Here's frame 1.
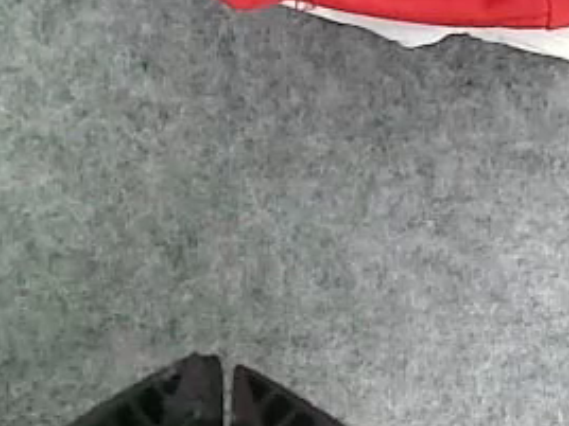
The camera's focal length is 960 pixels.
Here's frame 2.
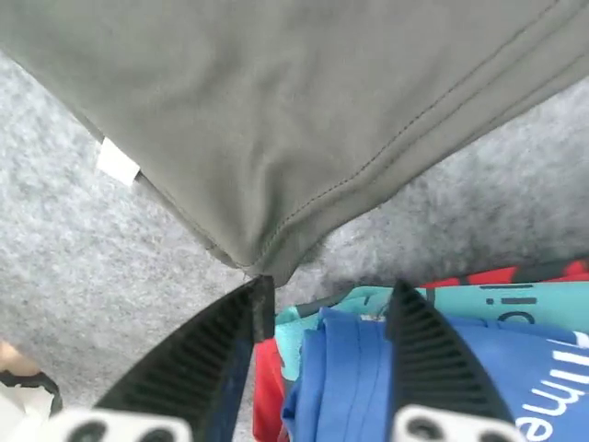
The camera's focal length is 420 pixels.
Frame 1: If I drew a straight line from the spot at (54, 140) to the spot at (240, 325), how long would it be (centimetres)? Estimated: 6.6 cm.
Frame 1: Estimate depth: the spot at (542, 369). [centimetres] About 26.6 cm.
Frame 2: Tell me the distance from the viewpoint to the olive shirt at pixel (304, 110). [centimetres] It's roughly 16.1 cm from the lens.
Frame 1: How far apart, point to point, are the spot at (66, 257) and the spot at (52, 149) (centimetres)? Best guess: 2.7 cm.
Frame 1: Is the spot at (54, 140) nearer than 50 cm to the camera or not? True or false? True.
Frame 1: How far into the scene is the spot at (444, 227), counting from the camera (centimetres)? 25.5 cm or so.
